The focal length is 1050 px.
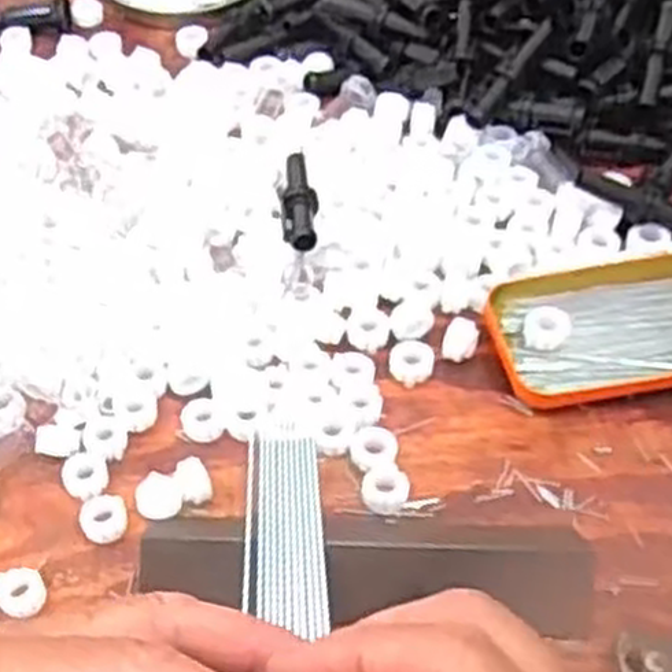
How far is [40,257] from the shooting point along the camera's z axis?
0.563m

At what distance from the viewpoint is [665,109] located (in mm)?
644

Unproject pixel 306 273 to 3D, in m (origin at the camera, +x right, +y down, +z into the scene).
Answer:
(-0.016, -0.032, 0.564)

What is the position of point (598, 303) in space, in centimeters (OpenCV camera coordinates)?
(13.4, -1.5, 57.0)

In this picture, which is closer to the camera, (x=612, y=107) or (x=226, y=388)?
(x=226, y=388)

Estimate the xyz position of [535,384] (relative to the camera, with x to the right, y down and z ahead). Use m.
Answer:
(0.098, 0.025, 0.538)

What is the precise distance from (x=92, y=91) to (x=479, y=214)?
26.9 centimetres

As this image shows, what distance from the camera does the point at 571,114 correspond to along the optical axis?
25.05 inches

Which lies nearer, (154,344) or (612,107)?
(154,344)

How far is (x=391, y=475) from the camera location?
0.497m

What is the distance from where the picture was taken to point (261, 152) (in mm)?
638

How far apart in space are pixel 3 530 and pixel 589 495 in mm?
277

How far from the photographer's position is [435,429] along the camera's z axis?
528 millimetres

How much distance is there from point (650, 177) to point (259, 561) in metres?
0.327

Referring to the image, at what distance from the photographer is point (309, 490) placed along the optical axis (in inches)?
18.15

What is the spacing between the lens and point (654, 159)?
64.1 centimetres

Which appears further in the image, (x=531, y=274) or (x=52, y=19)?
(x=52, y=19)

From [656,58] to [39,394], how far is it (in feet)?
1.296

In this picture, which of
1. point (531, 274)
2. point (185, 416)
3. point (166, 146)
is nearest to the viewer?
point (185, 416)

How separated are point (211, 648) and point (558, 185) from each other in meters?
0.412

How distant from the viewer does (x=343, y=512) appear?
492mm

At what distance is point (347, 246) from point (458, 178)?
0.272 ft

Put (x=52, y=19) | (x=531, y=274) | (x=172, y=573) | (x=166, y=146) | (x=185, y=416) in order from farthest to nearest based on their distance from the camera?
(x=52, y=19), (x=166, y=146), (x=531, y=274), (x=185, y=416), (x=172, y=573)
